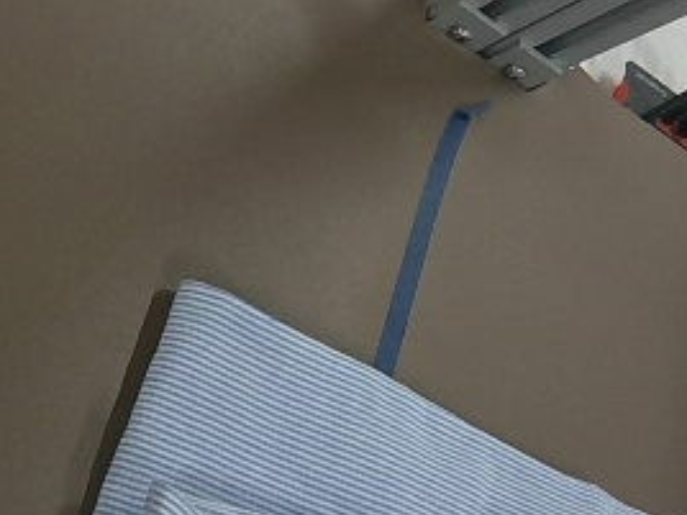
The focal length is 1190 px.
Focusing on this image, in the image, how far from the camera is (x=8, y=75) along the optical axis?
0.400m

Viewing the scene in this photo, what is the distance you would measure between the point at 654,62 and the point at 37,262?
49.2 centimetres

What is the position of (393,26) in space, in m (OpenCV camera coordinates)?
(0.021, -0.098, 0.507)

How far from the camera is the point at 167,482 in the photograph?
1.293 feet

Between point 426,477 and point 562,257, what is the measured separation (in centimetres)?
13.3

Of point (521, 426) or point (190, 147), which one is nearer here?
point (190, 147)

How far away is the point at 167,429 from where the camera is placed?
0.398 m

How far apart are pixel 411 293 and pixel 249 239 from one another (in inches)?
3.03

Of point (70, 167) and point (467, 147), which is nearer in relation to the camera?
point (70, 167)

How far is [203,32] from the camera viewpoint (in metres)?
0.450

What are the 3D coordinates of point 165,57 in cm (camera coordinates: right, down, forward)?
(-6.6, -7.5, 43.8)

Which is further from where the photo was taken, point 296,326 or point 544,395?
point 544,395

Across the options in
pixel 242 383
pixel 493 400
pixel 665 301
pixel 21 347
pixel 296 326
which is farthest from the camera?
pixel 665 301

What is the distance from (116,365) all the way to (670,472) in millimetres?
272

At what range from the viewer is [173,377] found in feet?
1.316

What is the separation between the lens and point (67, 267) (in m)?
0.399

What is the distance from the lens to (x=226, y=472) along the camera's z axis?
410mm

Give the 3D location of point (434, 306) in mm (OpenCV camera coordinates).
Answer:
(37, 20, 491)

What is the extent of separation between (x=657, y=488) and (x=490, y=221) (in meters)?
0.140

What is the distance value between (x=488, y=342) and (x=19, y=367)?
204 millimetres

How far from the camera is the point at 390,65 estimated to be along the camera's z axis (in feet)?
1.646

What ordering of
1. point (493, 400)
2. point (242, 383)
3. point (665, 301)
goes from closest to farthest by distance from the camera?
point (242, 383)
point (493, 400)
point (665, 301)

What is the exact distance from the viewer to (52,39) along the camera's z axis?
1.353 ft
